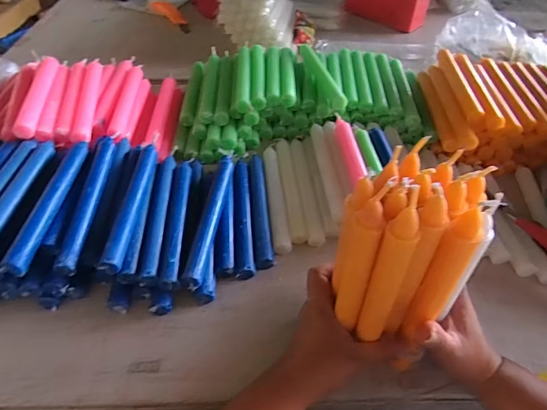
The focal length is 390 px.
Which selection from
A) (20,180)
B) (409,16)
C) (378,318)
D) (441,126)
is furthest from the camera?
(409,16)

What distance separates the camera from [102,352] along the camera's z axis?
16.19 inches

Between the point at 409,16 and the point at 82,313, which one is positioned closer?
the point at 82,313

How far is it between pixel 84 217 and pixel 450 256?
389mm

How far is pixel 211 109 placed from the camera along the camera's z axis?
2.027 ft

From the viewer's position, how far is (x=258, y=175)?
0.57 meters

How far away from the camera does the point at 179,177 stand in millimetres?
537

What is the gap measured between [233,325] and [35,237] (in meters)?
0.23

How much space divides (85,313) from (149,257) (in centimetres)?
9.3

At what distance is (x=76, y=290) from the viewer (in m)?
0.45

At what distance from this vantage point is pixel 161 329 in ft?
1.39

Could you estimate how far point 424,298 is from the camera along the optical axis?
12.49 inches

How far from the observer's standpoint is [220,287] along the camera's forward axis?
465 mm

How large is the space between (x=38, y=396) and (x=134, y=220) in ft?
0.64

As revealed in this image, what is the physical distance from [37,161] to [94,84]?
0.645 feet

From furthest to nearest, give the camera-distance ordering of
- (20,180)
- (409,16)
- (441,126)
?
(409,16)
(441,126)
(20,180)

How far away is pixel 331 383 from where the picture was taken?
0.35m

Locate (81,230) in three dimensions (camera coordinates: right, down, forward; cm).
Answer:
(-21.6, 2.9, 44.7)

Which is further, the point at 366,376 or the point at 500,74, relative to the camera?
the point at 500,74

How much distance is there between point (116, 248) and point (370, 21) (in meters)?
0.89

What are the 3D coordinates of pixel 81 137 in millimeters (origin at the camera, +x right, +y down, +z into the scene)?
(-265, -94, 546)

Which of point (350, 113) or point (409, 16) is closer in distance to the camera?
point (350, 113)

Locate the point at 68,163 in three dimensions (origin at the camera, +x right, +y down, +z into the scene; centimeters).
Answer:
(-26.2, -5.3, 50.5)
